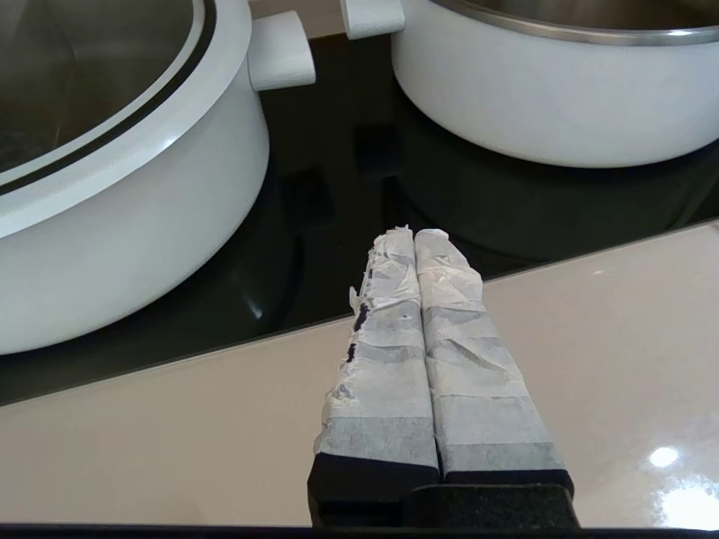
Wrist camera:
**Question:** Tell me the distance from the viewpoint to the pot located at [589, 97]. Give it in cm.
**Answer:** 32.0

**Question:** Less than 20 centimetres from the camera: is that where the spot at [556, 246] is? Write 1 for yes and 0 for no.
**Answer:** 0

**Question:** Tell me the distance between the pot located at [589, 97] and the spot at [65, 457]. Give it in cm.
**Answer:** 38.6

